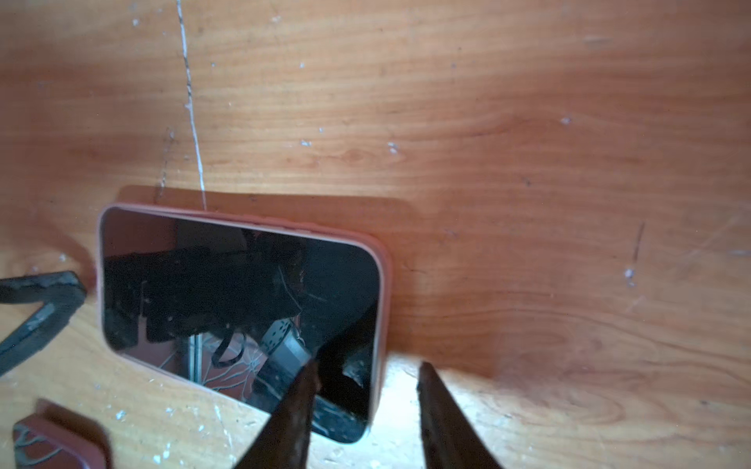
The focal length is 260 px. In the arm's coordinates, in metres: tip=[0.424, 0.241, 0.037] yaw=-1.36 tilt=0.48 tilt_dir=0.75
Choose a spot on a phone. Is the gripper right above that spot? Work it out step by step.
Phone: pixel (230, 298)
Where the gripper would land: (367, 368)
Offset right in the picture ~ -0.060 m
Offset up in the picture ~ 0.020 m
Picture right, in the arm's axes = (cos(yaw), sin(yaw)) = (cos(-1.36), sin(-1.36)) = (0.209, -0.978)
Picture up, in the arm's axes = (-sin(yaw), cos(yaw)) = (0.978, 0.209)
Move = offset right * picture right + offset up * picture up = -0.060 * (0.209, -0.978) + 0.020 * (0.978, 0.209) = (0.007, 0.063) m
Goal = tip + move = (0.424, 0.241) + (0.007, 0.063) = (0.431, 0.304) m
Length of the move = sqrt(0.007**2 + 0.063**2) = 0.063 m
Lined up (within 0.02 m)? 0.063 >= 0.02, so no
